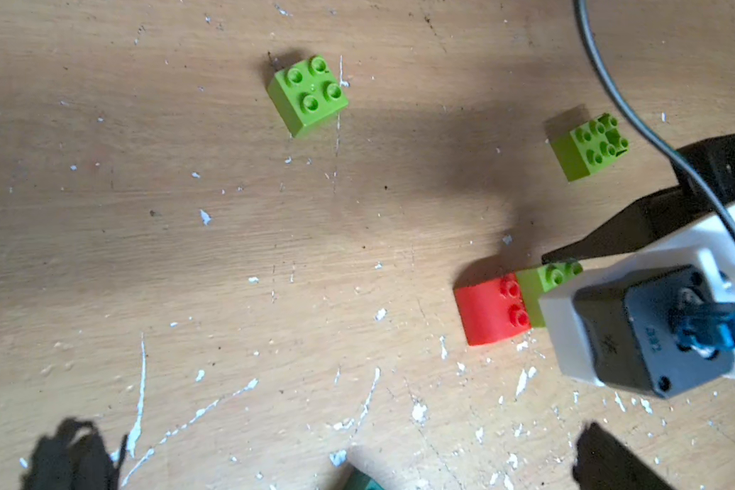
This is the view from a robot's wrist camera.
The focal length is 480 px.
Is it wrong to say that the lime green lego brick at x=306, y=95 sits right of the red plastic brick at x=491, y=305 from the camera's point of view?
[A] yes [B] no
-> A
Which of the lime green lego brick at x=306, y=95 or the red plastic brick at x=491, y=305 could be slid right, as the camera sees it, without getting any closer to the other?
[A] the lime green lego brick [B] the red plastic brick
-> B
